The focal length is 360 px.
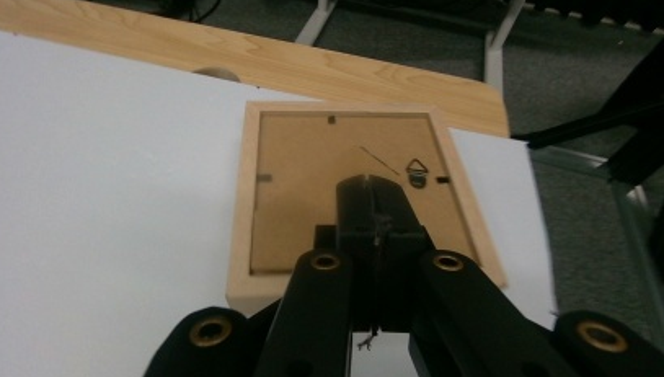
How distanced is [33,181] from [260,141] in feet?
0.434

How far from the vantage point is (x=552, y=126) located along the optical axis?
125.4 cm

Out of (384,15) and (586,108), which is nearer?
(586,108)

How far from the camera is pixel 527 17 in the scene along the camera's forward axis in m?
1.741

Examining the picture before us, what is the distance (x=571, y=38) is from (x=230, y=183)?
1.990m

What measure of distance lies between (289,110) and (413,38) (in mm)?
1499

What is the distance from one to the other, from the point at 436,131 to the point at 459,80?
0.147 metres

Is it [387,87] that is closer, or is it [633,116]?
[387,87]

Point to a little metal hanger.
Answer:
[415,170]

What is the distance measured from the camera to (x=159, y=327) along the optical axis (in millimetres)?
159

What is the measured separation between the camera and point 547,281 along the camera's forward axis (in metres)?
0.189

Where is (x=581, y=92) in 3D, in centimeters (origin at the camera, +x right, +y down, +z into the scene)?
(98.4, -38.0, 139.4)

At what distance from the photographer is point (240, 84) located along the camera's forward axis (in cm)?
26.7

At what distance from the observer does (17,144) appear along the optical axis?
21.4cm

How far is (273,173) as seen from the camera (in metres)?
0.183

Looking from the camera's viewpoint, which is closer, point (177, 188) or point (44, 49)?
point (177, 188)

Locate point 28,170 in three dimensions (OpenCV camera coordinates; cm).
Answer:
(-17.6, -1.0, 20.4)

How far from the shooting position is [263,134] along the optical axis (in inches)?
7.88
